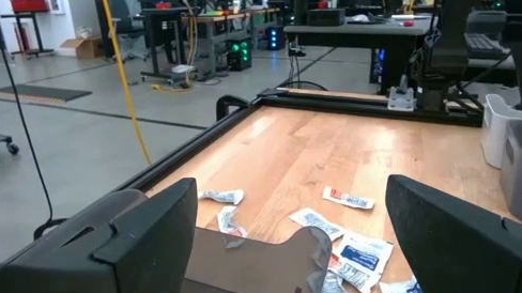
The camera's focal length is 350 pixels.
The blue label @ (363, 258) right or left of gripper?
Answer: Right.
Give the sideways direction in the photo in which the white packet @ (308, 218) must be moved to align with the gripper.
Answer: Left.
